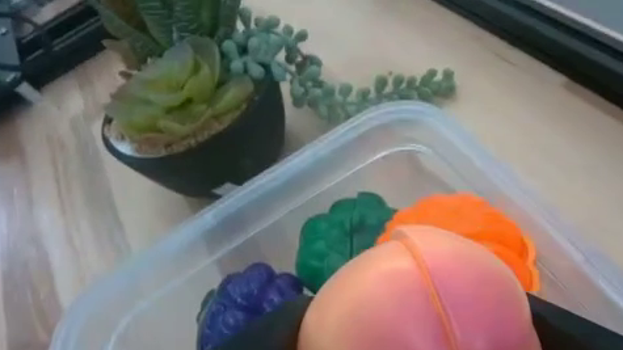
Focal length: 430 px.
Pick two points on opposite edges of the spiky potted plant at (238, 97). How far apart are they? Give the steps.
Actual size ≈ 18.4 cm
Edges: (112, 97), (445, 97)
Apparent size = 445 − 112 = 333 px
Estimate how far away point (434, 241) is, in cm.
8.2
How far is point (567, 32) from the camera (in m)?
0.244
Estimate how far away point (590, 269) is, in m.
0.186
